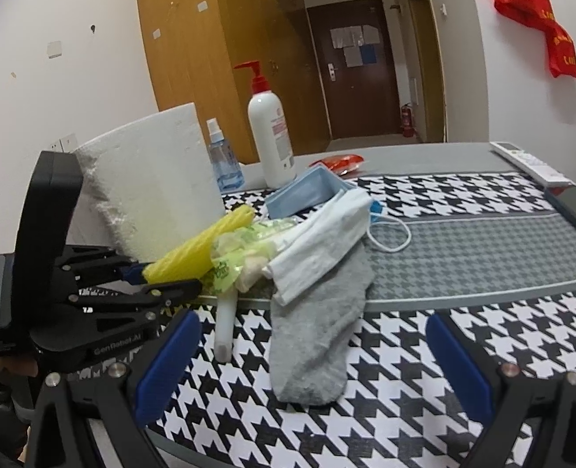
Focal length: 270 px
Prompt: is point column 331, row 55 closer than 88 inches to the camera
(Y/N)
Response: N

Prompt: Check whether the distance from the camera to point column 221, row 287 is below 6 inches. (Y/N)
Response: N

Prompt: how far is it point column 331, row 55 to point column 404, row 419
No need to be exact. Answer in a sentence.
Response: I get 154 inches.

